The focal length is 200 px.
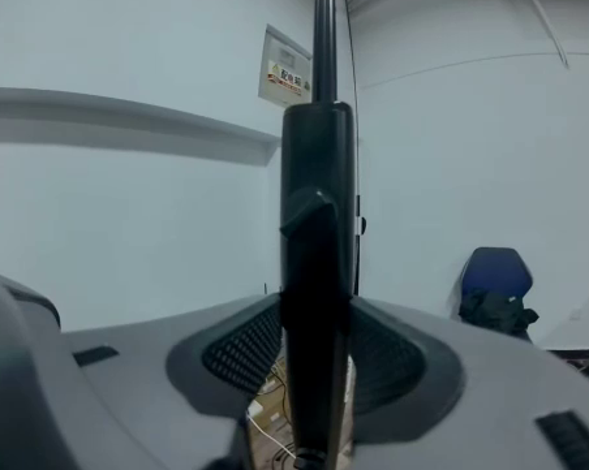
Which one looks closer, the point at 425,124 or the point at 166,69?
the point at 166,69

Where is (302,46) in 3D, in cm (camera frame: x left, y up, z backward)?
(-2.3, 135.6, -102.7)

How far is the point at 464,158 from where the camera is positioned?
97.4cm

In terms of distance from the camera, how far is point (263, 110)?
93.1cm

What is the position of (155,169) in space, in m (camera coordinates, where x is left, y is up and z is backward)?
(0.634, 0.266, -0.770)

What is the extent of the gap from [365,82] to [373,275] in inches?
68.49

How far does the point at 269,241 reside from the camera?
1260mm

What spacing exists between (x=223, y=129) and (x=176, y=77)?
1.136 feet

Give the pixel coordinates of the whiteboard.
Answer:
(317, 193)

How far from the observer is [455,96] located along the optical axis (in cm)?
90.0

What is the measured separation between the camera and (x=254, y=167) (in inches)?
45.04

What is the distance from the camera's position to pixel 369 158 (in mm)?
1479

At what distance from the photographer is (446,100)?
953 mm

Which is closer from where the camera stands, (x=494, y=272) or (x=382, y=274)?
(x=494, y=272)

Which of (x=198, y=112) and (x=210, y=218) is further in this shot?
(x=210, y=218)

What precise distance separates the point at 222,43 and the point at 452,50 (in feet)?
5.404

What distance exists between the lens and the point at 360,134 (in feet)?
4.896

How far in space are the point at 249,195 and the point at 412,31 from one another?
1.941 meters
